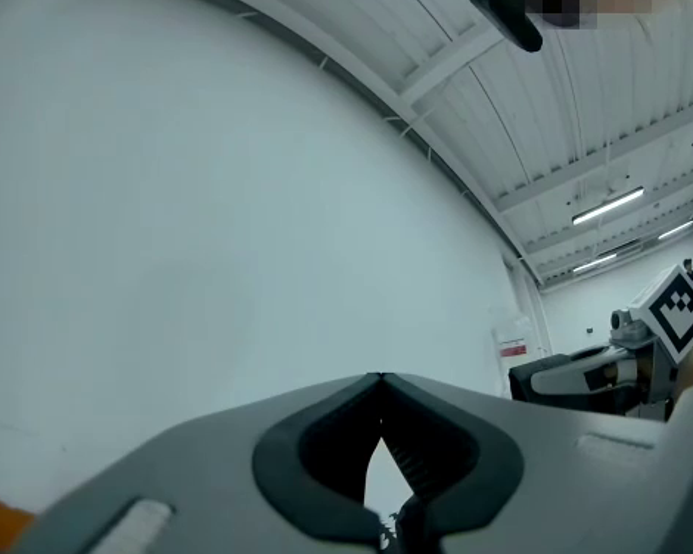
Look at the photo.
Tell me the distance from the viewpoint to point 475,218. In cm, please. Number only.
206.0
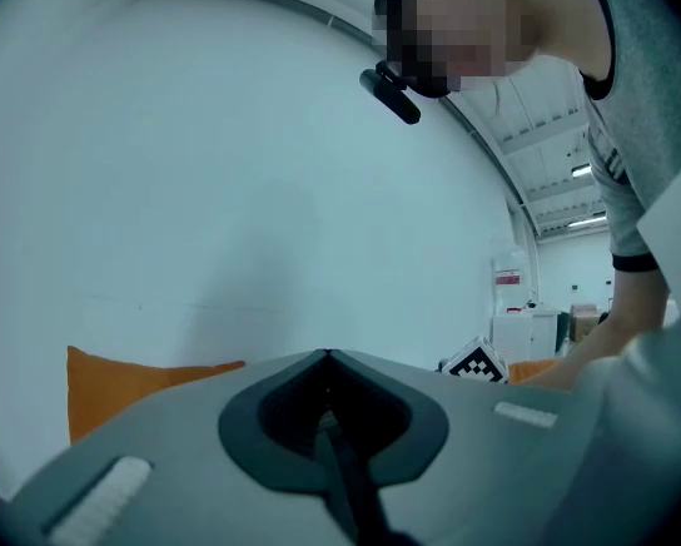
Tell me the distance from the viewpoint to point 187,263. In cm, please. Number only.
34.4
